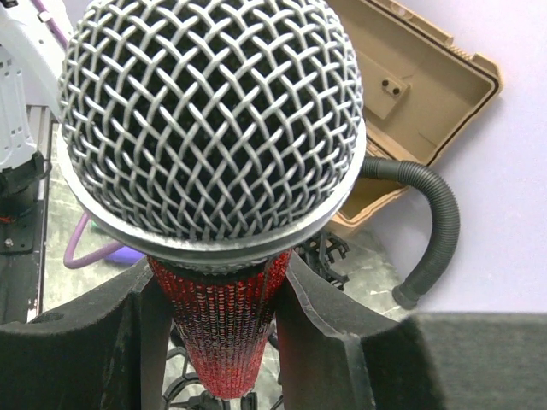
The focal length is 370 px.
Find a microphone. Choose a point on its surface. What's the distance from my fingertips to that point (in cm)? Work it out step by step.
Where the fingertips would meet: pixel (224, 249), depth ≈ 14.9 cm
Microphone: pixel (213, 132), depth ≈ 5.6 cm
Forward = object depth - fingertip depth = 5.6 - 14.9 = -9.3 cm
Right of the fingertips ≈ 0.2 cm
Down from the fingertips ≈ -2.9 cm
Total distance = √(forward² + right² + down²) = √((-9.3)² + 0.2² + (-2.9)²) = 9.7 cm
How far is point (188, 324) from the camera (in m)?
0.114
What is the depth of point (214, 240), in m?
0.067
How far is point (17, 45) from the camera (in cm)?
35.5
